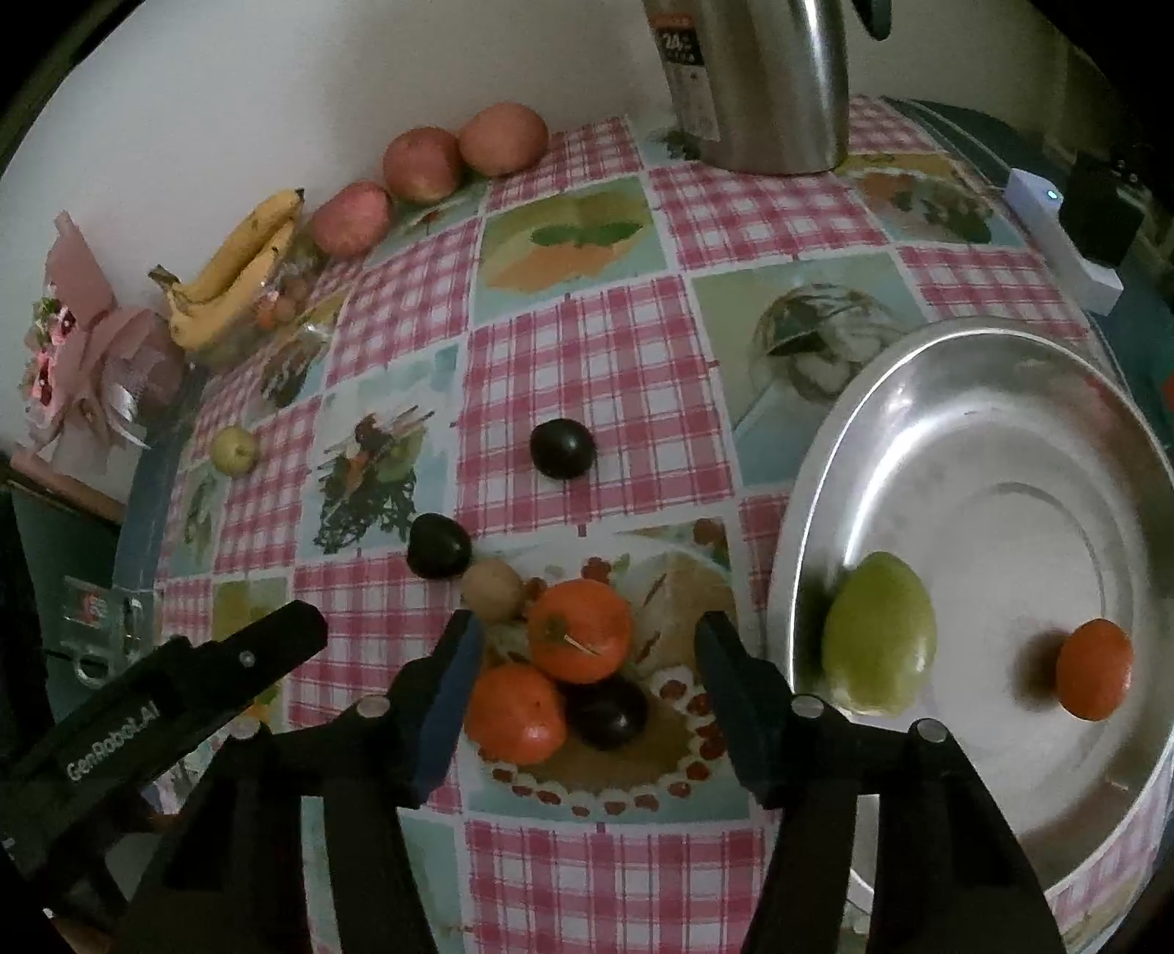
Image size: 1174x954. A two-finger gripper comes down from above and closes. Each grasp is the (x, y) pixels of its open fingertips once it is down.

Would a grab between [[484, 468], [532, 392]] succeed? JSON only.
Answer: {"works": false, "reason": "misses"}

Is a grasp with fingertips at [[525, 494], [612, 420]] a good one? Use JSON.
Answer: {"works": true}

